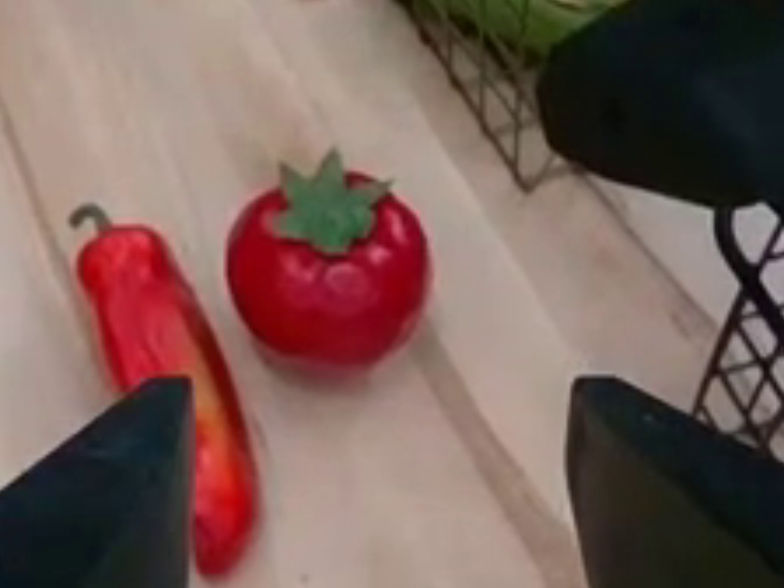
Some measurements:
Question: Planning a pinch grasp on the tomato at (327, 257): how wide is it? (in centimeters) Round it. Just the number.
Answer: 7

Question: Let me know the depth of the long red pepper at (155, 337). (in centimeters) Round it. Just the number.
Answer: 37

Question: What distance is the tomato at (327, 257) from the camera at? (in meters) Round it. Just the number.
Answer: 0.36

